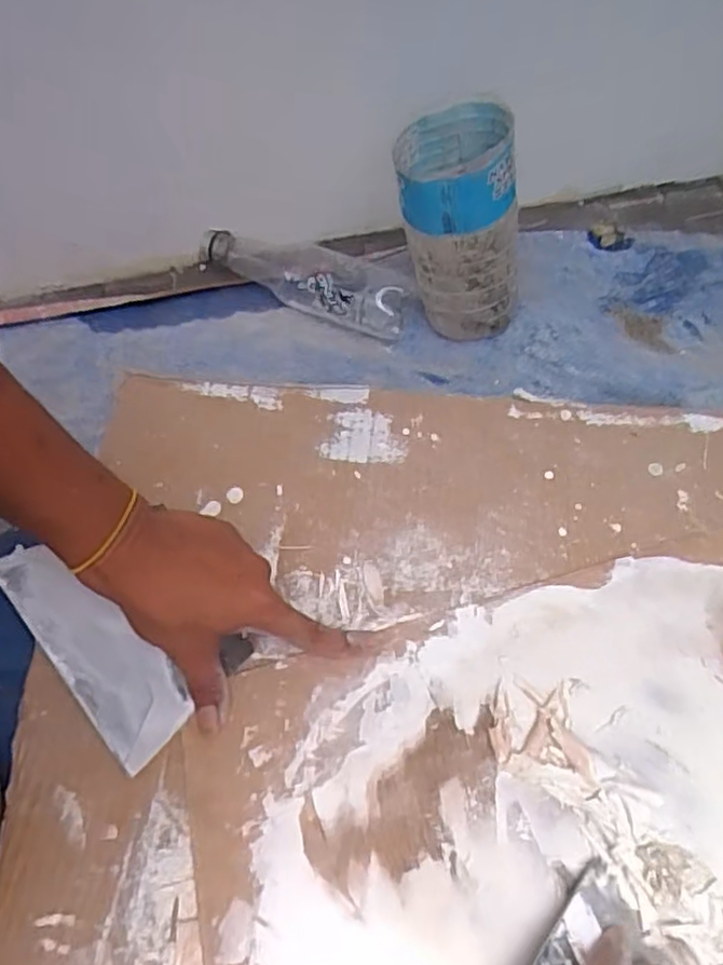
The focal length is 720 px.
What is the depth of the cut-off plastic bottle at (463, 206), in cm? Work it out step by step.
Opposite edges: (456, 103), (466, 341)
Real size ≈ 17.8 cm
Size in pixels = √((466 - 456)² + (341 - 103)²) = 238 px
Depth = focal length × real size / size in pixels = 720 × 17.8 / 238 = 53.8 cm
